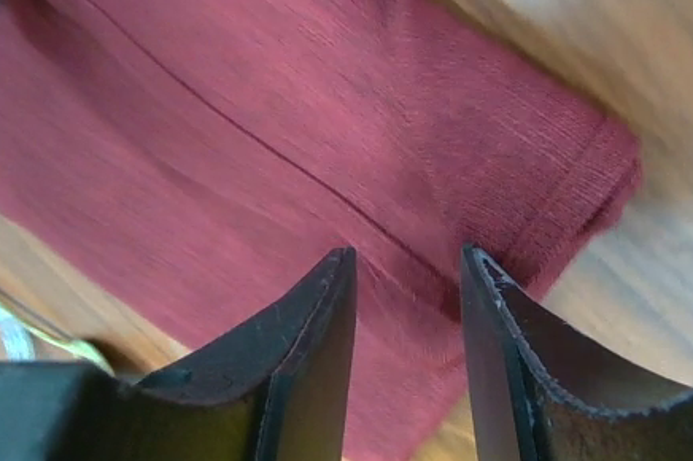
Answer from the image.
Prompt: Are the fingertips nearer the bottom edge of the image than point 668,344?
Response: nope

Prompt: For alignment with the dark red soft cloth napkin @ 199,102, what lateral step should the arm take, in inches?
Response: left 2.5 inches

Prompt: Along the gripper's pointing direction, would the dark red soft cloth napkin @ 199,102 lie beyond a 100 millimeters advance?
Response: nope

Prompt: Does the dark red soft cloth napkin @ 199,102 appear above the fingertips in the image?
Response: yep

